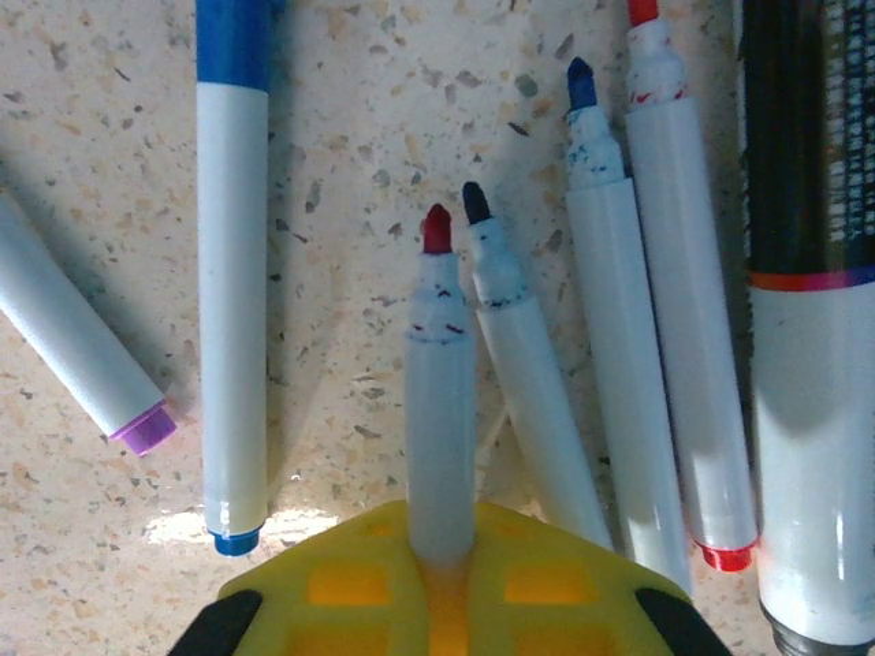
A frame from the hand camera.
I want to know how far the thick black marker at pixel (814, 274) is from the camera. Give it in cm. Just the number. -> 6.5
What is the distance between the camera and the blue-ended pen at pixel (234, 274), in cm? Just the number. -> 7.6
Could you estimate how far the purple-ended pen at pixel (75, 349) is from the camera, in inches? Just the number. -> 3.2
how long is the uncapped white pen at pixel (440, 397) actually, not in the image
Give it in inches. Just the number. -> 1.9
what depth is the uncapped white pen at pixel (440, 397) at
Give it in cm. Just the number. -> 6.6
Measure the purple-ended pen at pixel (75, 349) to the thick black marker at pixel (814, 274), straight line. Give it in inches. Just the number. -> 4.1
